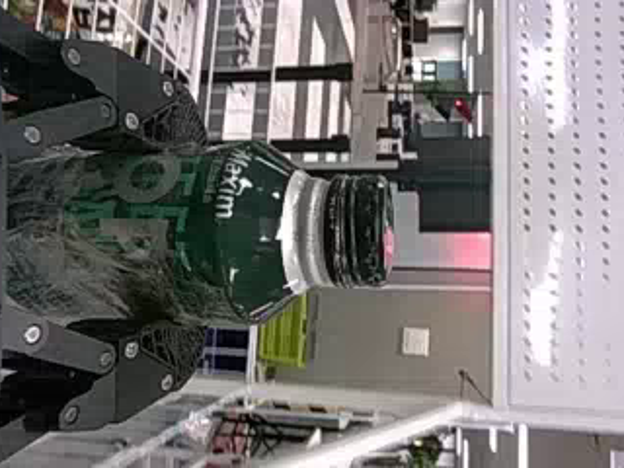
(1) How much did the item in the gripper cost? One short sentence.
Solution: I can't tell its price from the photo.
(2) Is the dark green bottle at pixel column 252, row 234 nearer than 0.28 m to the camera or not? Reply YES or NO.
Solution: YES.
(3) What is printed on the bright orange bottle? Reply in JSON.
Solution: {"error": "the bottle is dark green, not bright orange", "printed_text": "Maxim"}
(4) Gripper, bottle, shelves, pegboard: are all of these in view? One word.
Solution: Yes
